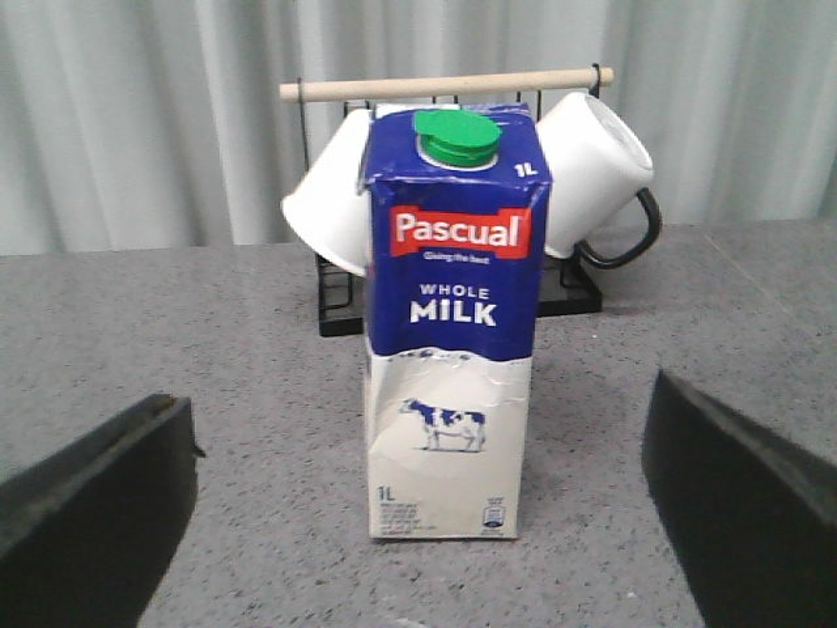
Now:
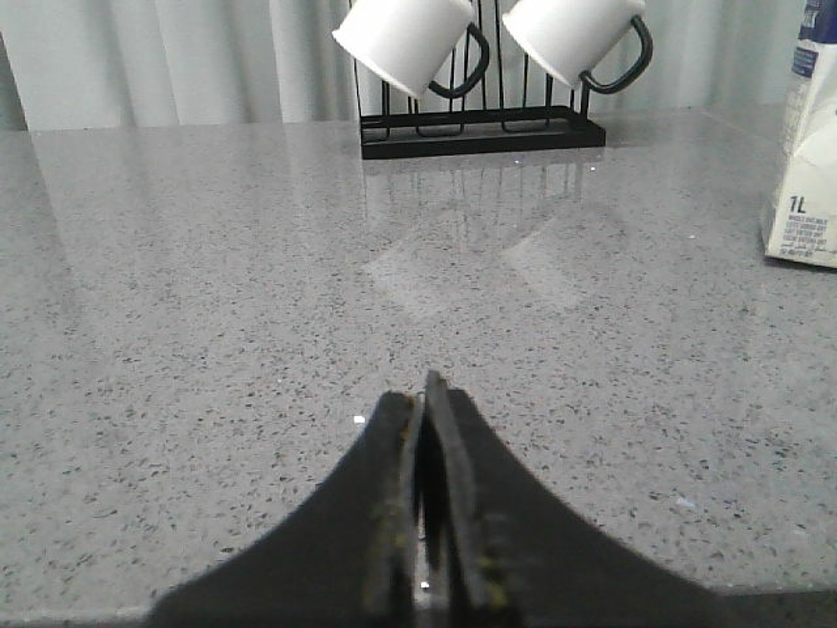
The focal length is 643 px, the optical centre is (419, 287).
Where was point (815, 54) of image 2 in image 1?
out of view
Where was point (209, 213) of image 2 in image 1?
hidden
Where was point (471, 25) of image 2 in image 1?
hidden
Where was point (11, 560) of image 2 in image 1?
out of view
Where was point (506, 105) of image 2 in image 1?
hidden
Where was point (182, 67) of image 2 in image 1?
[113, 188]
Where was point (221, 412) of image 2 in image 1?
out of view
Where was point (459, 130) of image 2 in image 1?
hidden
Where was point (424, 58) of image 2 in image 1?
hidden
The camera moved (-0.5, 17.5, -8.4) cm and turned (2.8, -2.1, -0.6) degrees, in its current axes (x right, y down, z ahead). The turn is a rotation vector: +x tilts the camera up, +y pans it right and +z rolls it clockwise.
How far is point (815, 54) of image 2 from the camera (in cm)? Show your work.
Match in image 1: out of view, so can't triangulate
Estimated depth ≈ 30.9 cm
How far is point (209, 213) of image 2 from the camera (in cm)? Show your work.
Match in image 1: hidden, so can't triangulate
Estimated depth ≈ 45.7 cm
